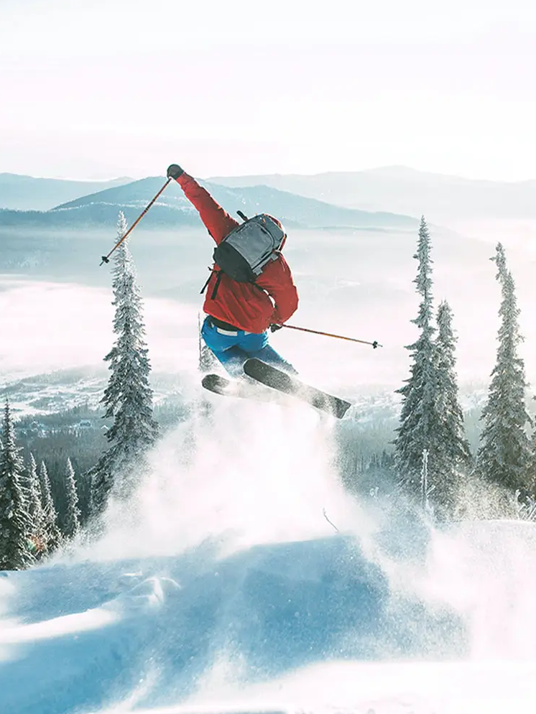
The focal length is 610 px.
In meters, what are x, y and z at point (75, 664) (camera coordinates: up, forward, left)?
(-3.08, 6.13, 1.92)

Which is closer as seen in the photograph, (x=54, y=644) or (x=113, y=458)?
(x=54, y=644)

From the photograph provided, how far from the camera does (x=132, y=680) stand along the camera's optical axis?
613cm

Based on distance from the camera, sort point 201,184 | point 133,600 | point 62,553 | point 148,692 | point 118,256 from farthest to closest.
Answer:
point 118,256, point 62,553, point 201,184, point 133,600, point 148,692

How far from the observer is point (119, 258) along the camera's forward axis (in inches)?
952

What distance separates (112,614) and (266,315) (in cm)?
462

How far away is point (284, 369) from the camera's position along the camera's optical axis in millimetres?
10174

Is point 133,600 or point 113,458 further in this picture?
point 113,458

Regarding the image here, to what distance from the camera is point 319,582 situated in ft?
25.7

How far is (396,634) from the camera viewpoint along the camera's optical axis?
278 inches

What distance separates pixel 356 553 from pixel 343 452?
8.45m

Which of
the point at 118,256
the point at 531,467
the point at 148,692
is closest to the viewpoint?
the point at 148,692

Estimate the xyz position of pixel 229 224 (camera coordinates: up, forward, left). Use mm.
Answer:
(2037, 9387, 591)

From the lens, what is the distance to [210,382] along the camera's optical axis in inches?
438

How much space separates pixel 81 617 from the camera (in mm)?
7195

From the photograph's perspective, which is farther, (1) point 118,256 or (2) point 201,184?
(1) point 118,256

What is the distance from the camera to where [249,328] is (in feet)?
31.2

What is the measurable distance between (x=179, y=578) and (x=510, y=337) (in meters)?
24.2

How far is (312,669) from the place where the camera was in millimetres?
6346

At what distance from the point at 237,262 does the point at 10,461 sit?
76.9 ft

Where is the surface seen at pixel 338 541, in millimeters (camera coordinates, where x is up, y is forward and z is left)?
(-2633, 8735, -997)

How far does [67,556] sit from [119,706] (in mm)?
5820

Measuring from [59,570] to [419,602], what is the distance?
5697 mm
